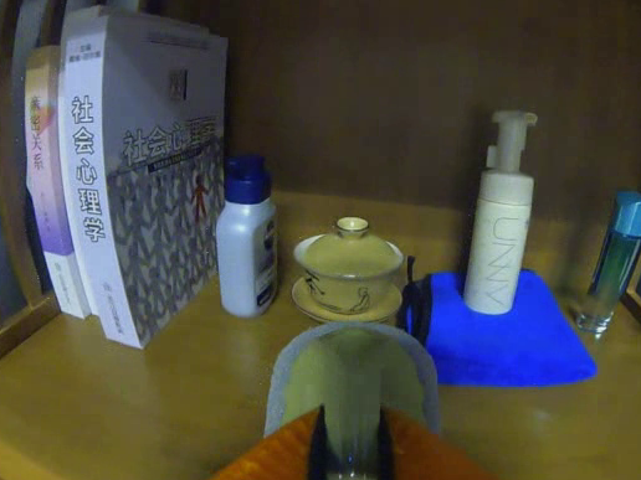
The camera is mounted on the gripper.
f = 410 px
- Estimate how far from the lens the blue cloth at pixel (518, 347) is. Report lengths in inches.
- About 10.6 in
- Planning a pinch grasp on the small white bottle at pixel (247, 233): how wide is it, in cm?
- About 4.6 cm
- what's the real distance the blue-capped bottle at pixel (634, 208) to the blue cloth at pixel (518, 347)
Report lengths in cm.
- About 16.1 cm
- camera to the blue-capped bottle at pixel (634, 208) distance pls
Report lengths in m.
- About 0.272 m
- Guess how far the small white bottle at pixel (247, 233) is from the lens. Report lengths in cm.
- About 28.6 cm
